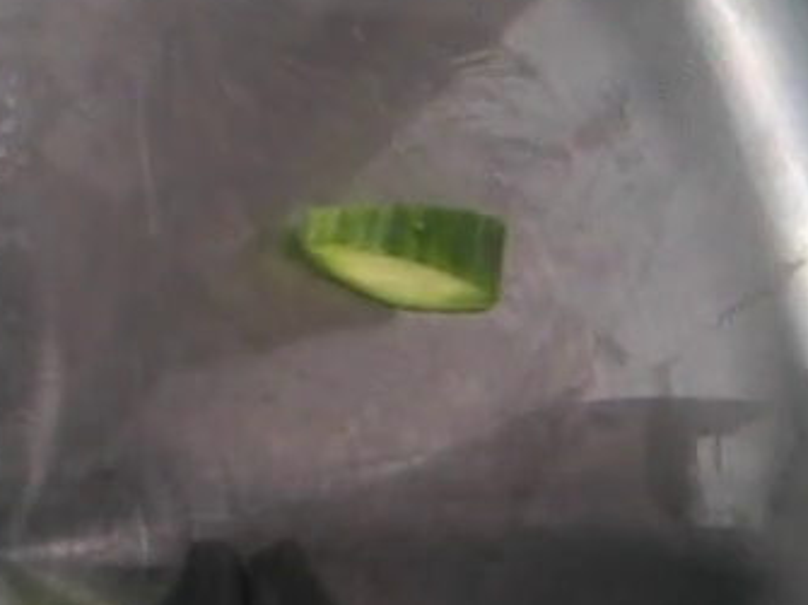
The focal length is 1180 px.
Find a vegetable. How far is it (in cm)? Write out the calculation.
Pixel: (423, 259)
Endpoints: (309, 257), (502, 257)
Apparent size = 502 - 309 = 193 px
Actual size ~ 2.3 cm
Depth = focal length * actual size / apparent size = 1180 * 2.3 / 193 = 14.1 cm
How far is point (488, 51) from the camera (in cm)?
15.3
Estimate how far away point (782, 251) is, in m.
0.165
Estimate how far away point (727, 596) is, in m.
0.164
